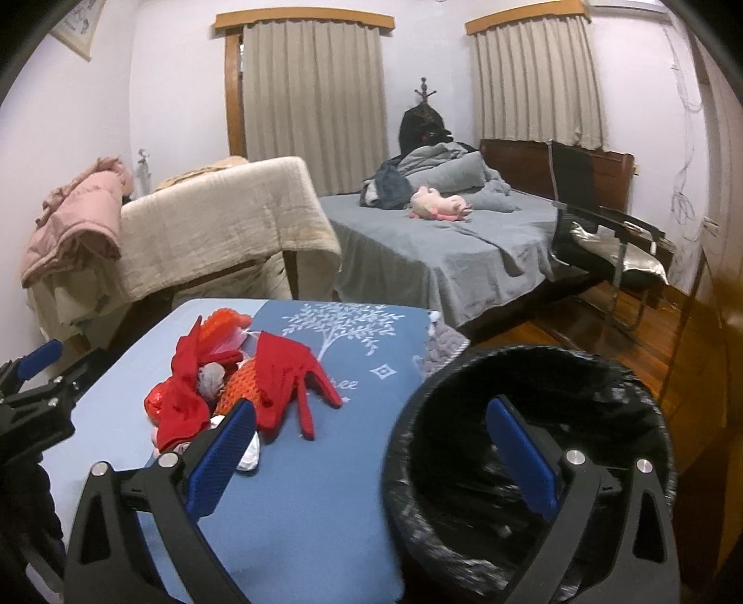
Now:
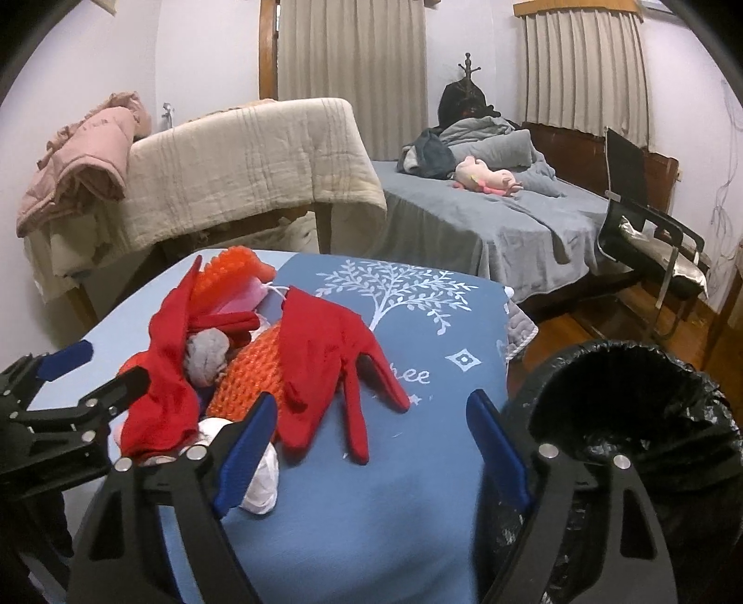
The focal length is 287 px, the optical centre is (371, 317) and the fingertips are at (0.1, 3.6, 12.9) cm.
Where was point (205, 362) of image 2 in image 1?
[211, 384]
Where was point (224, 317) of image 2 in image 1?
[219, 355]
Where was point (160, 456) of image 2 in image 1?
[184, 443]
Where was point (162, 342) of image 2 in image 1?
[181, 373]
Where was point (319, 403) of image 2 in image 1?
[281, 404]
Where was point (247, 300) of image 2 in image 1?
[233, 342]
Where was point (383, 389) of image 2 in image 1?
[323, 394]
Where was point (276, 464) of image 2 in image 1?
[258, 441]
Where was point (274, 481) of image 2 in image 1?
[256, 448]
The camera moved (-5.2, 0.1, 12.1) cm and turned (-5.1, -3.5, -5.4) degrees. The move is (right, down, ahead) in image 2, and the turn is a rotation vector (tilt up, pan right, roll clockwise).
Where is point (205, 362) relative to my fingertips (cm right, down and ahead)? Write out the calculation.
Same point in image 1: (211, 384)
Lens distortion: too large to triangulate
Depth ~ 18.0 cm
Right of the camera ~ -12.0 cm
Down from the camera ~ 3.3 cm
Offset = (right, down, depth) - fingertips = (-12.0, 3.3, 18.0) - (0.1, 3.6, 12.9) = (-12.1, -0.3, 5.1) cm
Between the fingers? no
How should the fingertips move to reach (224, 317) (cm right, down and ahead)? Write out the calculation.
Same point in image 1: (219, 355)
Lens distortion: too large to triangulate
Depth ~ 21.3 cm
Right of the camera ~ -12.1 cm
Down from the camera ~ 0.0 cm
Offset = (right, down, depth) - fingertips = (-12.1, 0.0, 21.3) - (0.1, 3.6, 12.9) = (-12.2, -3.6, 8.4) cm
Between the fingers? no
